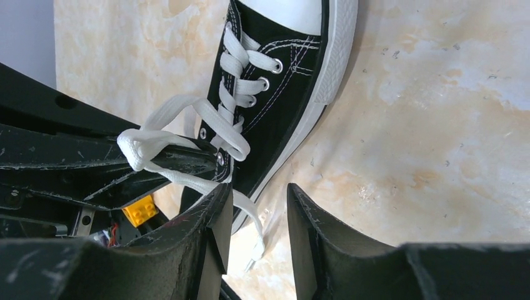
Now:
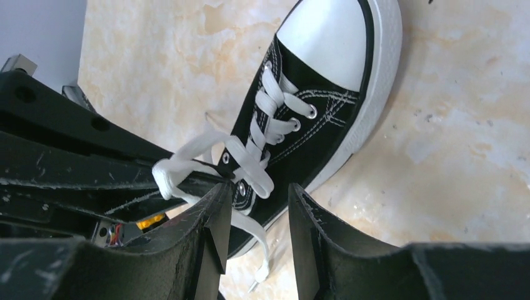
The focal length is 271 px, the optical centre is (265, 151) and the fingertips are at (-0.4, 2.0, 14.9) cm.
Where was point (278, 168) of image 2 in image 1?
[254, 132]
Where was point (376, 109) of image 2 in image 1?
[341, 52]
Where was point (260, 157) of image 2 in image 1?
[233, 120]
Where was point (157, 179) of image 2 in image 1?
[122, 148]
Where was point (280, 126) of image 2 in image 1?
[248, 86]
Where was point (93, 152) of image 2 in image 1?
[59, 130]
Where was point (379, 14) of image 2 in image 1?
out of view
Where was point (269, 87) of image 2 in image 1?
[231, 47]
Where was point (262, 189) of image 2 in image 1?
[239, 152]
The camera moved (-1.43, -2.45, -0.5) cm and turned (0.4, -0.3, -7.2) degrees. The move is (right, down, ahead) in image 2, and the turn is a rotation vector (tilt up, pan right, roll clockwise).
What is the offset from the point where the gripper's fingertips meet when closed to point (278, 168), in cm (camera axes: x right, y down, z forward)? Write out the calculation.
In image 1: (254, 132)
Lens distortion: small
Corrected for the turn = (254, 132) rotated by (-0.4, 0.3, 7.2) degrees = (258, 133)
Parallax in y = 133 − 168 = -35 px
Pixels from centre = 133 − 151 = -18 px
Depth = (focal length × move down − pixels from centre × move ahead) / parallax = (271 × (-2.45) − (-18) × (-0.5)) / (-35) = (-663.95 − 9) / (-35) = -672.95 / (-35) = 19.2 cm
Right of the camera = (x − centre x) × depth / focal length = (278 − 265) × 19.2 / 271 = 0.9 cm
Down from the camera = (y − centre y) × depth / focal length = (168 − 151) × 19.2 / 271 = 1.2 cm
From the fingertips = (right, down, depth) − fingertips = (0.9, 1.2, 19.2) − (-0.4, 2.0, 14.9) = (1.3, -0.8, 4.3) cm
Between the fingers? no
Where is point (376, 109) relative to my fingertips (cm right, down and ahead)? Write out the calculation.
In image 1: (341, 52)
Lens distortion: small
Corrected for the turn = (341, 52) rotated by (-0.4, 0.3, 7.2) degrees = (354, 64)
Parallax in y = 64 − 109 = -45 px
Pixels from centre = 64 − 151 = -87 px
Depth = (focal length × move down − pixels from centre × move ahead) / parallax = (271 × (-2.45) − (-87) × (-0.5)) / (-45) = (-663.95 − 43.5) / (-45) = -707.45 / (-45) = 15.7 cm
Right of the camera = (x − centre x) × depth / focal length = (376 − 265) × 15.7 / 271 = 6.4 cm
Down from the camera = (y − centre y) × depth / focal length = (109 − 151) × 15.7 / 271 = -2.4 cm
From the fingertips = (right, down, depth) − fingertips = (6.4, -2.4, 15.7) − (-0.4, 2.0, 14.9) = (6.8, -4.4, 0.8) cm
Between the fingers? no
